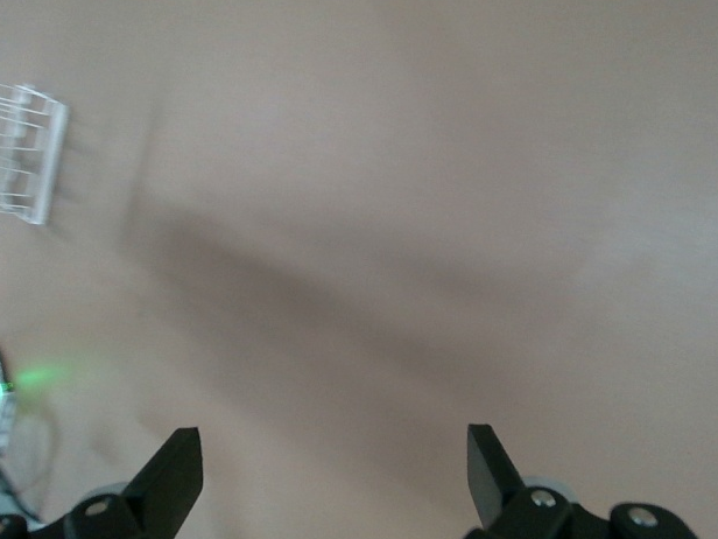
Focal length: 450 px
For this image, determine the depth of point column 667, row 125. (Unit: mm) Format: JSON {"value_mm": 422}
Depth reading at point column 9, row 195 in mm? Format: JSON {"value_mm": 911}
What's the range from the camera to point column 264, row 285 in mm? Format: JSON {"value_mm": 645}
